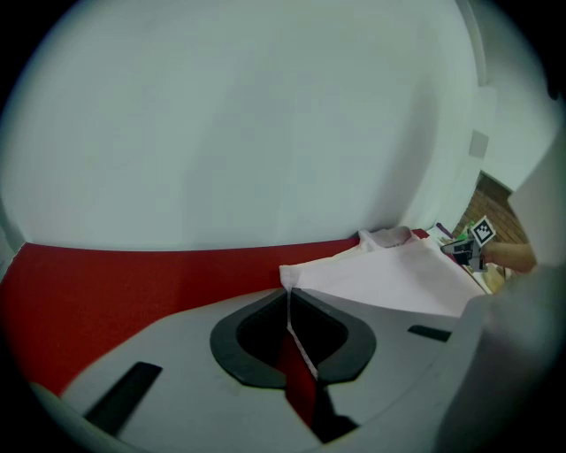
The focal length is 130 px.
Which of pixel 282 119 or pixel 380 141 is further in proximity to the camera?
pixel 380 141

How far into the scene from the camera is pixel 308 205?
167mm

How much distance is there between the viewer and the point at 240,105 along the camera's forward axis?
0.274 ft

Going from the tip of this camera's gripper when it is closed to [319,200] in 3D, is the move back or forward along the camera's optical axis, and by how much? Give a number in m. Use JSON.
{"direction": "forward", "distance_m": 0.059}

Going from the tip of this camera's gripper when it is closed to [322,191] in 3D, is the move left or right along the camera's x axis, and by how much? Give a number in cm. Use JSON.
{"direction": "right", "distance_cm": 3.7}

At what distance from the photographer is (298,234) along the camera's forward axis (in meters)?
0.185

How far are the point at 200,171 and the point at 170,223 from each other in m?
0.063

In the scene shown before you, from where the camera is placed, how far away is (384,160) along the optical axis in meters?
0.173

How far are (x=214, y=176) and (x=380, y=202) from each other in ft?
0.910

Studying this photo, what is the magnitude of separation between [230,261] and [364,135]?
0.222 m

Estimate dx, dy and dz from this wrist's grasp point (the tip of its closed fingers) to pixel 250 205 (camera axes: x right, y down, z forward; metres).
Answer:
(-0.046, -0.073, 0.028)

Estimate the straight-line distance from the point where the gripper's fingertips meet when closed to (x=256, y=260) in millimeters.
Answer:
56

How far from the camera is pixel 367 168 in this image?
17.0cm

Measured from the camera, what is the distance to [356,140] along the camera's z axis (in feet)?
0.454

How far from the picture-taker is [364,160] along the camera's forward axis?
0.160 m

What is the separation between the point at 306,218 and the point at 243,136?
0.121 m

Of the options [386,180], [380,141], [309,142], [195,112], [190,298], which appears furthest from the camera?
[386,180]

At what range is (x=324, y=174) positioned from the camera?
150mm

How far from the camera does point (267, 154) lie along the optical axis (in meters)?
0.115

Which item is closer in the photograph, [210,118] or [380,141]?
[210,118]

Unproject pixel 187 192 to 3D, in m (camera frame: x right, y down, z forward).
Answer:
(-0.091, -0.029, 0.104)

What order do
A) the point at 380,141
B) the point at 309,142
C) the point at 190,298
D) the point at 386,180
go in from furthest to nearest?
1. the point at 386,180
2. the point at 380,141
3. the point at 309,142
4. the point at 190,298

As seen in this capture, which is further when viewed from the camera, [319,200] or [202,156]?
[319,200]

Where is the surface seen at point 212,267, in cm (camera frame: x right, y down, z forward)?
(-7.6, 4.5, 12.4)

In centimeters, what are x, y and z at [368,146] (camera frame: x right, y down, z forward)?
(11.0, -10.5, 14.9)

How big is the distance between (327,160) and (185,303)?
204 mm

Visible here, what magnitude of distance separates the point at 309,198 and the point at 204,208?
0.388 ft
